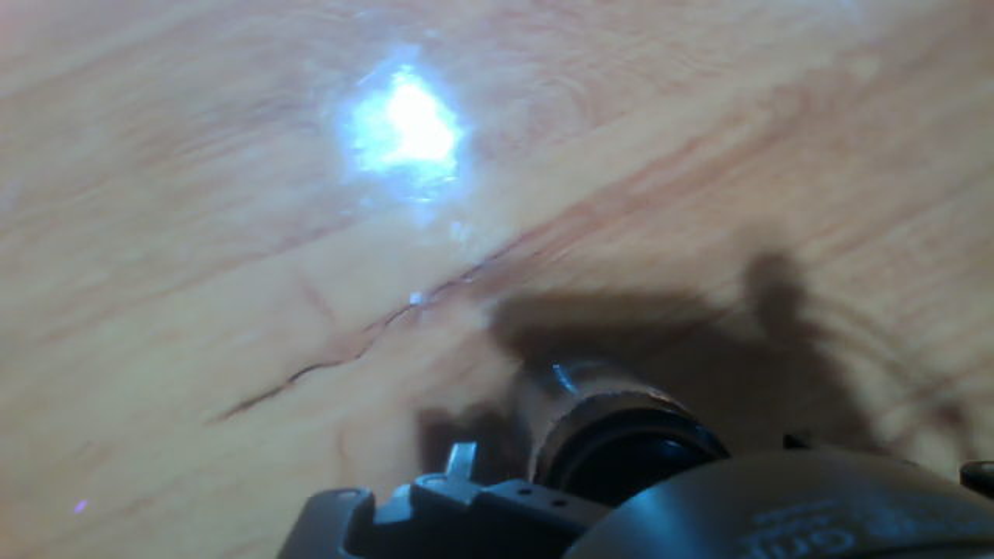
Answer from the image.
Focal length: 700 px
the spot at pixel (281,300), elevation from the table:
0.0cm.
